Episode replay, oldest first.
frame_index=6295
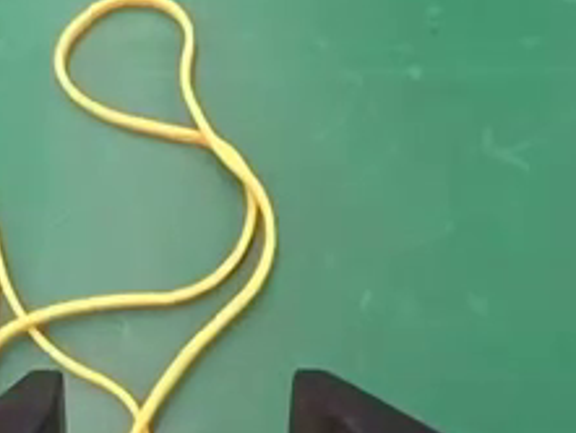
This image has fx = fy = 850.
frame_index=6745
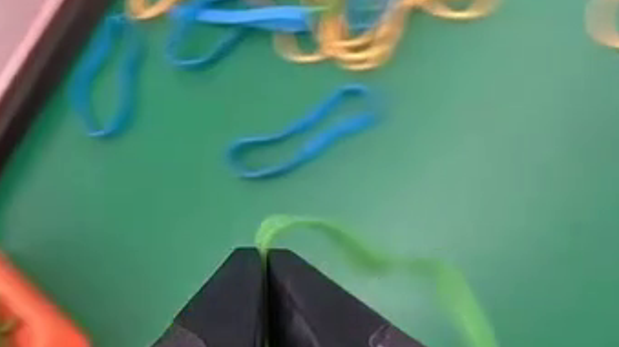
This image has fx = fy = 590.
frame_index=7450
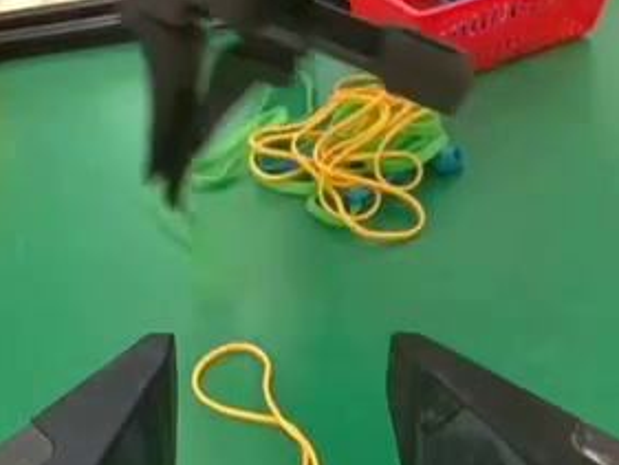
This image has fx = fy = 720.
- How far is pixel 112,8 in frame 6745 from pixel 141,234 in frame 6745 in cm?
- 14.3 cm
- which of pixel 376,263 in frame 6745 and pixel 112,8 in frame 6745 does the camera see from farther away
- pixel 112,8 in frame 6745
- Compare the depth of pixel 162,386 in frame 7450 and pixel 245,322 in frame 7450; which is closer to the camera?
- pixel 162,386 in frame 7450
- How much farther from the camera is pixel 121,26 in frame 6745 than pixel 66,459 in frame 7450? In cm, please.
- 27.1 cm
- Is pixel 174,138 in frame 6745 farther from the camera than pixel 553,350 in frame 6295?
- yes
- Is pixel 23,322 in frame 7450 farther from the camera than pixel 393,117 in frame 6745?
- yes
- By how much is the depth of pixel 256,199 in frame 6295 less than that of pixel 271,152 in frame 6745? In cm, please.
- 11.3 cm
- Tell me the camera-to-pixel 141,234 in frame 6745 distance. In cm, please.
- 30.1 cm
